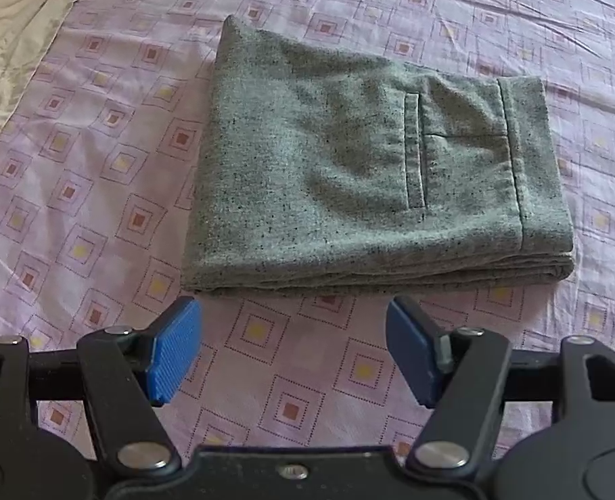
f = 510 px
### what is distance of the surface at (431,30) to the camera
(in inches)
18.0 inches.

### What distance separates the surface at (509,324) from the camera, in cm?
33.8 centimeters.

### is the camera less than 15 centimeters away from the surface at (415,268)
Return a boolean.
False

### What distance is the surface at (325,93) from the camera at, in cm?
38.5 centimeters.

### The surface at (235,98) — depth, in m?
0.377 meters.

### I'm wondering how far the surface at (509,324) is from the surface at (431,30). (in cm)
29.6 centimeters.

